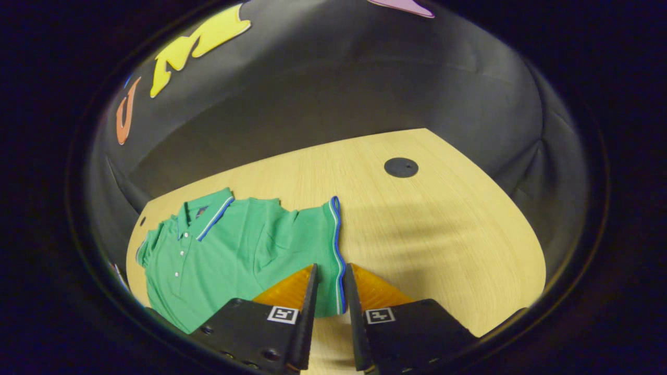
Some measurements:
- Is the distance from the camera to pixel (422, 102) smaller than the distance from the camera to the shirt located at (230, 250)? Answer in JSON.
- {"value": false}
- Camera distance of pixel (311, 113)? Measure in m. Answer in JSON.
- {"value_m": 0.273}
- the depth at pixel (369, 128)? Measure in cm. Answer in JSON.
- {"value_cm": 31.4}
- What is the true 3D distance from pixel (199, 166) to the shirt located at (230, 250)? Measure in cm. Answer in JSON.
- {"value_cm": 31.6}
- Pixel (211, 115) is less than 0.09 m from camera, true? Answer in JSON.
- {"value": false}
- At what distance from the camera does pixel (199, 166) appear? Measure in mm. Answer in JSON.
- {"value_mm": 327}
